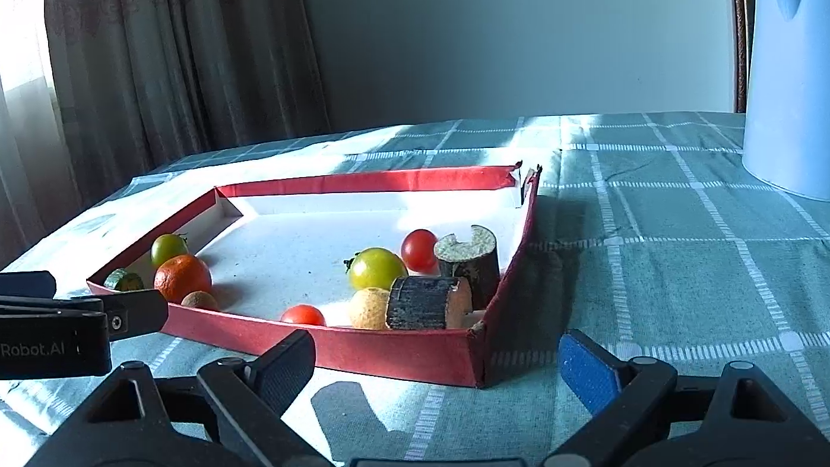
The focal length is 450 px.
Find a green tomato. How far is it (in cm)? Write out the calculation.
Pixel: (374, 266)
Edge pixels: (348, 268), (406, 268)
Span in pixels = 406 - 348 = 58 px
Real span ≈ 3.4 cm
Distance = focal length · real span / span in pixels = 450 · 3.4 / 58 = 26.4 cm
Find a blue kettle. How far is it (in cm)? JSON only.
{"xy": [810, 103], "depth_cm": 27.1}
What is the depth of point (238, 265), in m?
0.330
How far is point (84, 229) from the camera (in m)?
0.492
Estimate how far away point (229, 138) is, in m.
1.096
